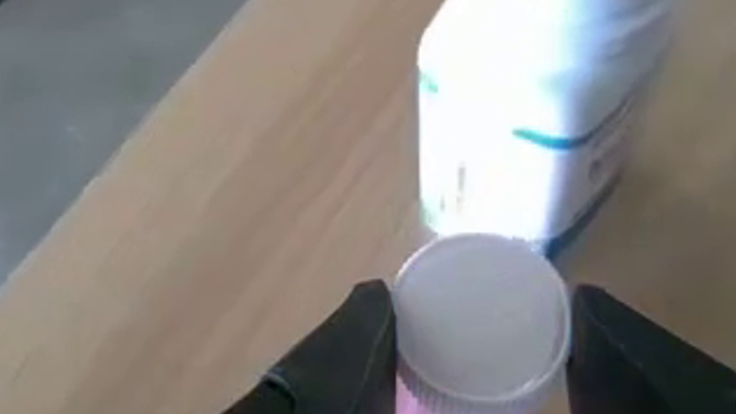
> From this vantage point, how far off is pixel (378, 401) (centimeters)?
Pixel (378, 401) sits about 8.0 centimeters away.
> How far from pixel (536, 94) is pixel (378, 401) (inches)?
Estimated: 2.5 inches.
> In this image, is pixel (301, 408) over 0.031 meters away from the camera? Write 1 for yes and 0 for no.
1
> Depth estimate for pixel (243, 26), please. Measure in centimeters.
Its depth is about 22.4 centimeters.
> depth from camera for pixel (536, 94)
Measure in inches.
Depth: 4.8 inches.
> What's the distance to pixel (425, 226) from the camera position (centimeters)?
Estimated at 17.8 centimeters.
